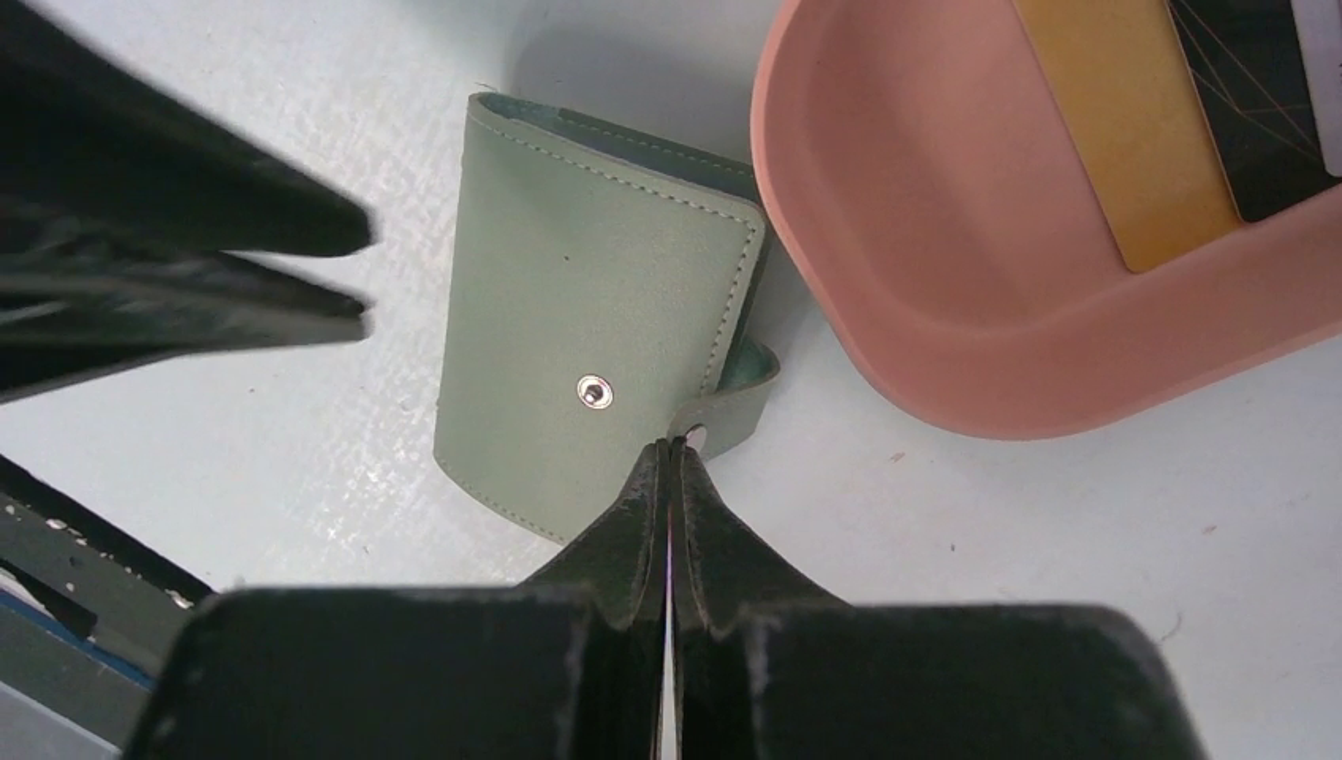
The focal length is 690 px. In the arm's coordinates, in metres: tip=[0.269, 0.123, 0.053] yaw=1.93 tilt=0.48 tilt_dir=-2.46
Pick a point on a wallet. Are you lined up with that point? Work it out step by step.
Wallet: at (603, 360)
Spot straight below the gripper: (695, 377)
Error right in the picture ≈ -0.017 m
Error up in the picture ≈ 0.018 m
Picture right, in the arm's axes = (cos(yaw), sin(yaw)) = (cos(1.93), sin(1.93)) = (-0.352, 0.936)
Picture up, in the arm's axes = (-sin(yaw), cos(yaw)) = (-0.936, -0.352)
Move = error right × picture right + error up × picture up = -0.017 × (-0.352, 0.936) + 0.018 × (-0.936, -0.352) = (-0.011, -0.022) m
Goal = tip + move = (0.269, 0.123) + (-0.011, -0.022) = (0.258, 0.101) m
Distance to move = √((-0.011)² + (-0.022)²) = 0.025 m
Lined up (within 0.02 m)? 0.025 ≥ 0.02, so no
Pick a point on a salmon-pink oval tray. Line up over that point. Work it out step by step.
Salmon-pink oval tray: at (1004, 331)
Spot straight below the gripper: (695, 377)
Error right in the picture ≈ 0.075 m
Error up in the picture ≈ 0.021 m
Picture right, in the arm's axes = (cos(yaw), sin(yaw)) = (cos(1.93), sin(1.93)) = (-0.352, 0.936)
Picture up, in the arm's axes = (-sin(yaw), cos(yaw)) = (-0.936, -0.352)
Move = error right × picture right + error up × picture up = 0.075 × (-0.352, 0.936) + 0.021 × (-0.936, -0.352) = (-0.046, 0.063) m
Goal = tip + move = (0.269, 0.123) + (-0.046, 0.063) = (0.223, 0.186) m
Distance to move = √((-0.046)² + 0.063²) = 0.078 m
Lined up to begin with (within 0.02 m)? 0.078 ≥ 0.02, so no
